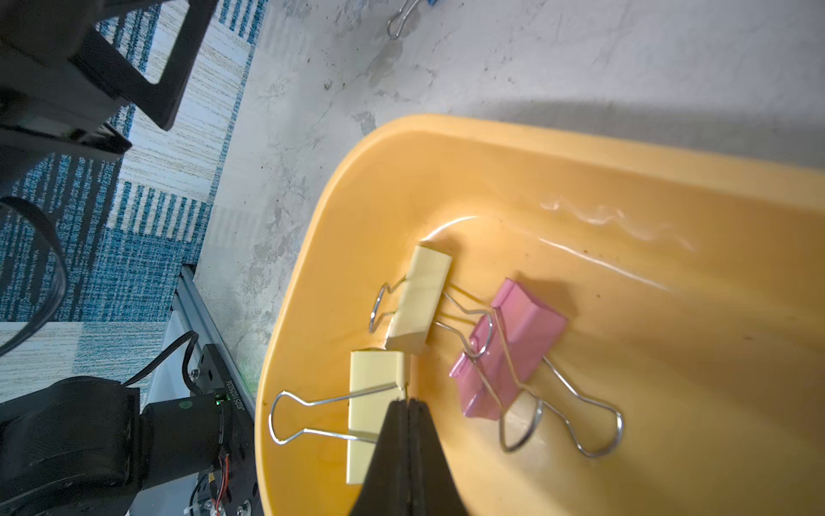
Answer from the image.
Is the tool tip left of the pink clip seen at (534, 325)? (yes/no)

Yes

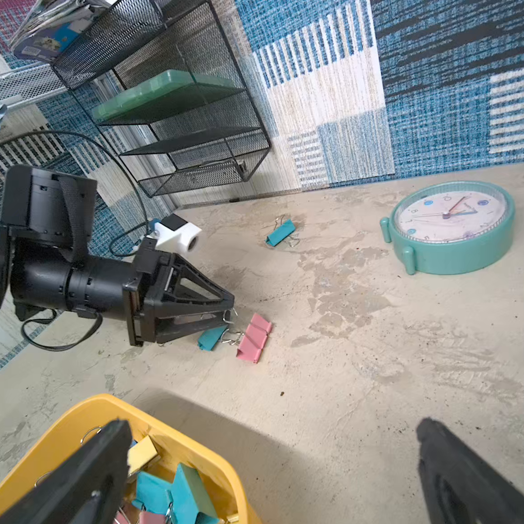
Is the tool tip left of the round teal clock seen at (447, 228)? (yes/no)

Yes

